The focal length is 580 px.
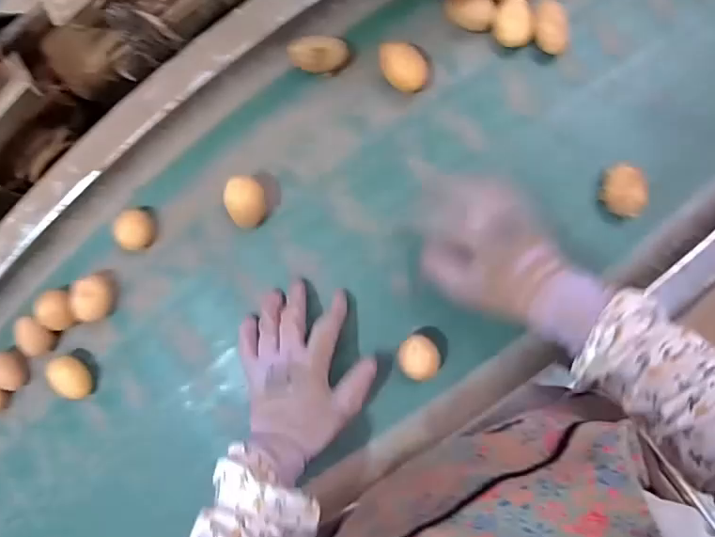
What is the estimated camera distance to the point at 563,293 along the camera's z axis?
42.8cm

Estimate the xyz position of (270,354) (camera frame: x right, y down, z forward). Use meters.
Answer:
(-0.080, 0.078, 0.525)

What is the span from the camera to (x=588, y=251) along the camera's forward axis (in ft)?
1.813

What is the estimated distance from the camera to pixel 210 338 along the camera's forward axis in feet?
1.966

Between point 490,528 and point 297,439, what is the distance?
232mm

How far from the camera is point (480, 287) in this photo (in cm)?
46.2

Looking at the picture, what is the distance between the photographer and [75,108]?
1.836 feet

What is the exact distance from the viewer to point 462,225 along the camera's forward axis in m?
0.469

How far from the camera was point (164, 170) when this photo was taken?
581 mm

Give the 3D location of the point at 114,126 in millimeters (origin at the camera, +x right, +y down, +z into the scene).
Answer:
(-251, -145, 547)

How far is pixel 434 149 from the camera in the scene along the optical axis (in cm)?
56.5

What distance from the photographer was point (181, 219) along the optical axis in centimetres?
58.6

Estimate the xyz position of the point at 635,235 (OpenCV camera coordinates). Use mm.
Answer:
(281, -35, 542)
